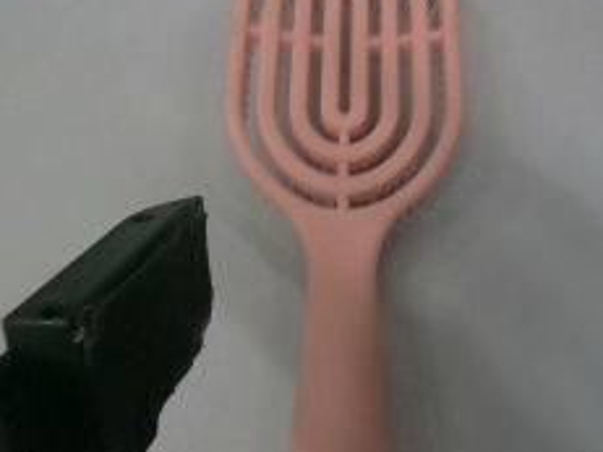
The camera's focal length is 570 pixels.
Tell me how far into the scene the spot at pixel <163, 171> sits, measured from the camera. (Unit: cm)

20.4cm

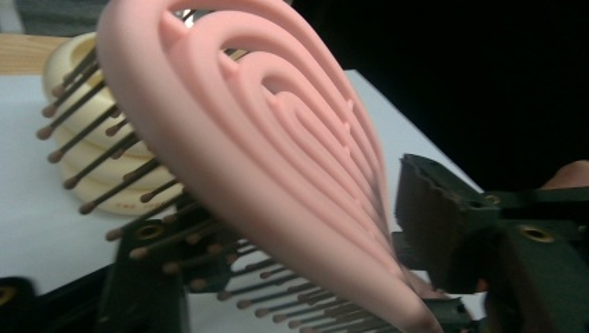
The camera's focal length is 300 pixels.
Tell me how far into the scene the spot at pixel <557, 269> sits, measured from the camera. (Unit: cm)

5.2cm

